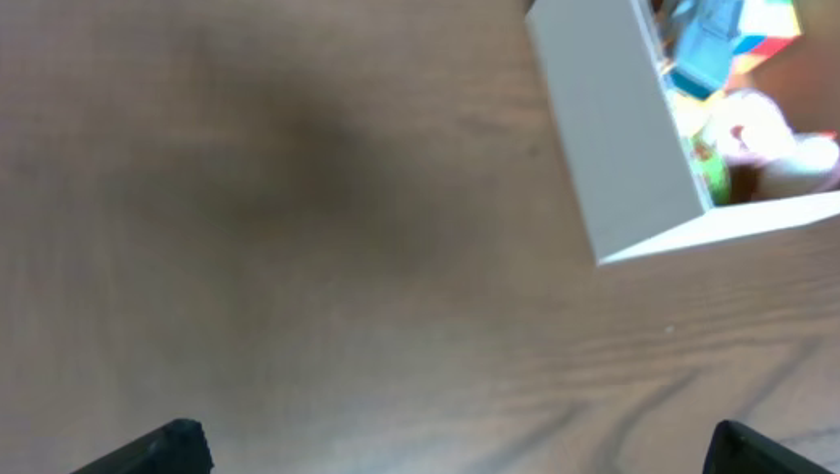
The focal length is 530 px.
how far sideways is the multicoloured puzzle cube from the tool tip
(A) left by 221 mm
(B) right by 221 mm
B
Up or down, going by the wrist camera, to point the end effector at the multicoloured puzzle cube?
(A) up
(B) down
A
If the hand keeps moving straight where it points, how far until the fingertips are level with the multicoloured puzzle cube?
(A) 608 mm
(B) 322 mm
B
